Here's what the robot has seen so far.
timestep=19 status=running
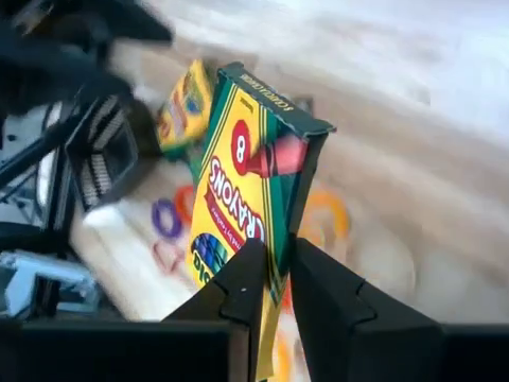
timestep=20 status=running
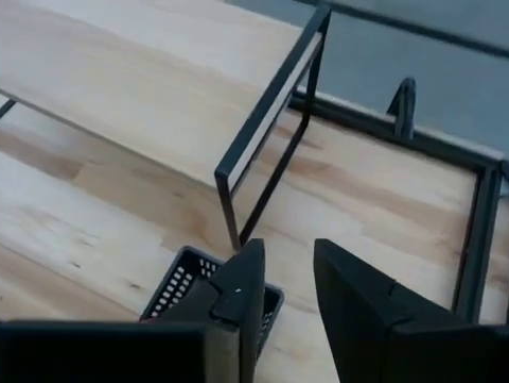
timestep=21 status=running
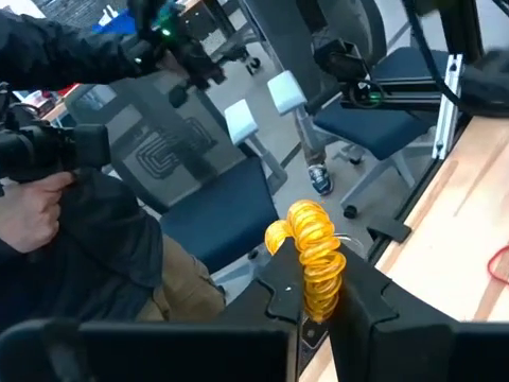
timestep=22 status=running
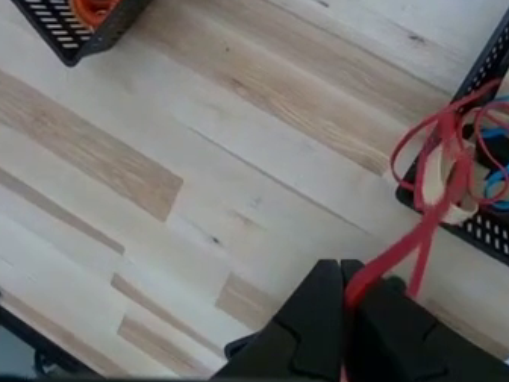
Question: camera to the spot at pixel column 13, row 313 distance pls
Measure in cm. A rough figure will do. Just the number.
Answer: 53

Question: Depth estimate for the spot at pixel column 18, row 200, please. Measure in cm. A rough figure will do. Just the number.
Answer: 50

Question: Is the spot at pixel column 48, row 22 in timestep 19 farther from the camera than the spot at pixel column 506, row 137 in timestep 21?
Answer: No.

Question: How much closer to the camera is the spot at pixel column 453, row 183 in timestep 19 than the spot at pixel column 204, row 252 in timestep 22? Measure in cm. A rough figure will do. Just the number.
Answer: 21

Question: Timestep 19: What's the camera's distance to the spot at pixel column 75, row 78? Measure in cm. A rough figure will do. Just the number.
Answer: 17

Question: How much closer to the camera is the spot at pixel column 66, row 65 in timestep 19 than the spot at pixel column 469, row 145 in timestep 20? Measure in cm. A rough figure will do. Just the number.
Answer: 27

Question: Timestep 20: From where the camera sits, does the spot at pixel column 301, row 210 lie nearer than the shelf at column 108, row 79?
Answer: No.

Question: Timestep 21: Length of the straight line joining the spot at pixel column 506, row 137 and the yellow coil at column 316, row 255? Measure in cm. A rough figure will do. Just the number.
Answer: 52

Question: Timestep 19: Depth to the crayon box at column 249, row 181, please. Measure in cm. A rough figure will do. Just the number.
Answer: 10

